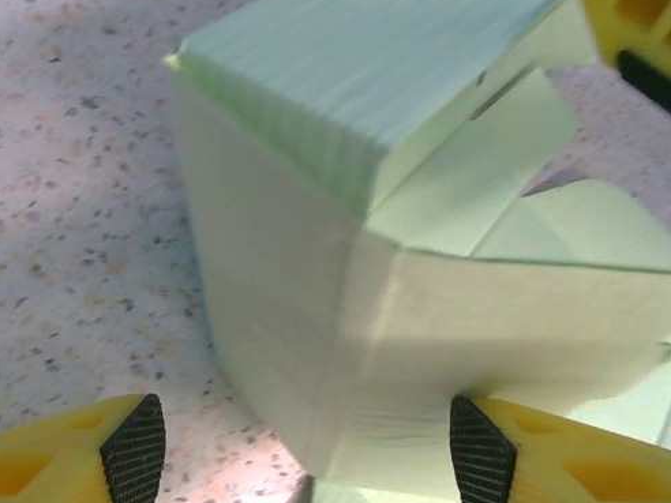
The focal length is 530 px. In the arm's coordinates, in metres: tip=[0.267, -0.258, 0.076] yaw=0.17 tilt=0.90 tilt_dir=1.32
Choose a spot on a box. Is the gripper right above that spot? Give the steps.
Box: at (315, 271)
Going straight down, the gripper lands at: (203, 416)
Gap right in the image ≈ -0.009 m (measured in the arm's xy plane; from this camera angle, the point appears right of the landing spot)
Gap up in the image ≈ 0.022 m
Image right, in the arm's axes = (cos(yaw), sin(yaw)) = (cos(0.17), sin(0.17)) = (0.986, 0.169)
Image up, in the arm's axes = (-sin(yaw), cos(yaw)) = (-0.169, 0.986)
Move = gap right × image right + gap up × image up = -0.009 × (0.986, 0.169) + 0.022 × (-0.169, 0.986) = (-0.013, 0.020) m
Target = tip + move = (0.267, -0.258) + (-0.013, 0.020) = (0.254, -0.238) m
Length of the move = √((-0.013)² + 0.020²) = 0.024 m
Lined up (within 0.02 m)? 0.024 ≥ 0.02, so no
